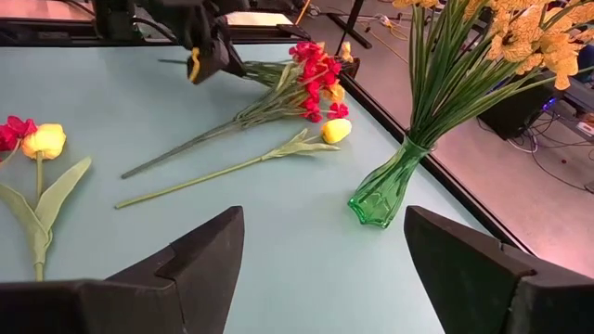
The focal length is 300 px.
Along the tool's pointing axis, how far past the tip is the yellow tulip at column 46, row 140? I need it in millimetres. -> Close to 199 millimetres.
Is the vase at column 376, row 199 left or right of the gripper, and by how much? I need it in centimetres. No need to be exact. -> Estimate: 8 centimetres to the right.
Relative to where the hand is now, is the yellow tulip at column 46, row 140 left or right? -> From what I can see, left.
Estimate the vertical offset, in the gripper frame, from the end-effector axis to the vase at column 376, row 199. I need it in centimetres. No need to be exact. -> The up/down offset of the vase at column 376, row 199 from the tool axis, in the end effector's frame, is 10 centimetres down.
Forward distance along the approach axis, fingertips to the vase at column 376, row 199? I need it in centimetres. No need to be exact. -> About 22 centimetres, forward only.
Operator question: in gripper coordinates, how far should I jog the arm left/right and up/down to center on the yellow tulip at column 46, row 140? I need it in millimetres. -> You'd move 273 millimetres to the left and 27 millimetres down.
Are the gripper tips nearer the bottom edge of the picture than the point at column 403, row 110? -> Yes.
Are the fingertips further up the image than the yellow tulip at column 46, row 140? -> No.
